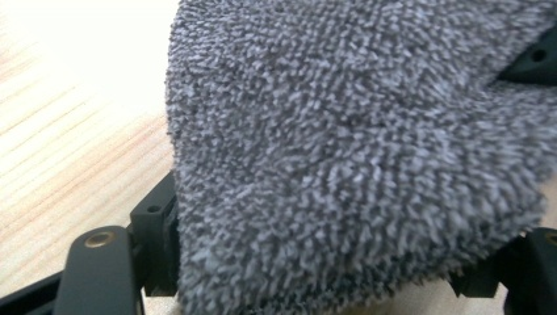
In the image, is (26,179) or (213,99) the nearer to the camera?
(213,99)

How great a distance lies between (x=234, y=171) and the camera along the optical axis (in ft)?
0.219

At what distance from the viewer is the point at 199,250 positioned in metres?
0.060

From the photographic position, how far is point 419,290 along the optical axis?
0.085 metres

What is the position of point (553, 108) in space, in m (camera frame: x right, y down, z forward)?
(0.061, -0.011, 0.063)

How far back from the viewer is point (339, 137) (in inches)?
2.50

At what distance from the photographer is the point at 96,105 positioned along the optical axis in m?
0.131

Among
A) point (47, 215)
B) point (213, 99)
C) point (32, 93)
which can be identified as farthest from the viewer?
point (32, 93)

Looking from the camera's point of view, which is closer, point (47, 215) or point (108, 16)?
point (47, 215)

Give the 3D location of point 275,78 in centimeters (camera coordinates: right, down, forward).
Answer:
(-0.1, -2.0, 7.2)

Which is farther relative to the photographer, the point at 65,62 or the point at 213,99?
the point at 65,62

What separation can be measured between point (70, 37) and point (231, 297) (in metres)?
0.172

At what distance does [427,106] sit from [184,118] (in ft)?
0.196

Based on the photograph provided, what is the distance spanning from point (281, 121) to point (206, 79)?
0.026 m

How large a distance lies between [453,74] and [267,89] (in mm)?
44

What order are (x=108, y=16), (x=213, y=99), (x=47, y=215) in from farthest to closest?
(x=108, y=16) > (x=47, y=215) > (x=213, y=99)

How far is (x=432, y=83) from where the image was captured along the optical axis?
0.215 ft

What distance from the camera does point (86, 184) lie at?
11.2 cm

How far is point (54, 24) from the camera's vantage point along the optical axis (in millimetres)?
161

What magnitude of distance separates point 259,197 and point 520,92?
6.8cm

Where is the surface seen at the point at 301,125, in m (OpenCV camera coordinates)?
(0.006, -0.007, 0.066)

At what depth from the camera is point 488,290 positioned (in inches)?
2.58
